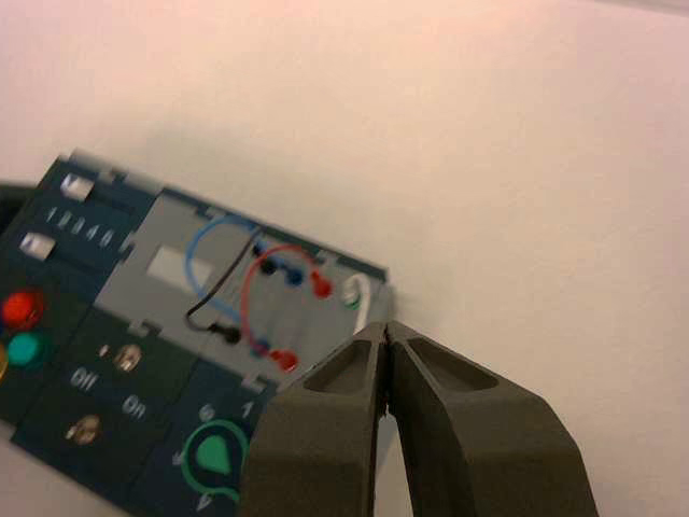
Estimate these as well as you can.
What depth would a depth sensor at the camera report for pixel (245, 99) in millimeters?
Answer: 513 millimeters
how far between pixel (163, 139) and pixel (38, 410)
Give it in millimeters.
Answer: 299 millimeters
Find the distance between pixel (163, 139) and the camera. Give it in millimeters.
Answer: 508 millimeters
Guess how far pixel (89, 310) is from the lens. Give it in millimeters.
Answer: 352 millimeters
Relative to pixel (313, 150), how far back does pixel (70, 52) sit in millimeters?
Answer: 94 millimeters
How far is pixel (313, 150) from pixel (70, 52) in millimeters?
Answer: 352 millimeters
